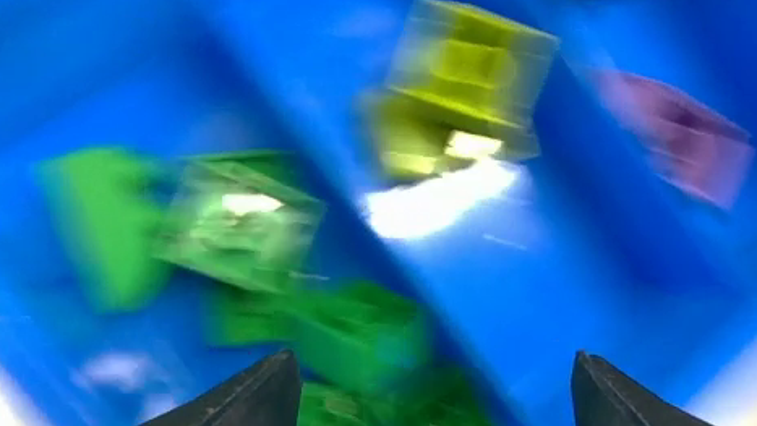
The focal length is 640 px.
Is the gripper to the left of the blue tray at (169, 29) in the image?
no
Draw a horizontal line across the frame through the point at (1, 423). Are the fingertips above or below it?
Above.
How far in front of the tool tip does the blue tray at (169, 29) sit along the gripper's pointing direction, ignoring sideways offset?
Roughly 0.120 m.
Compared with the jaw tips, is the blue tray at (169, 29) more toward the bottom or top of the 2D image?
Top.
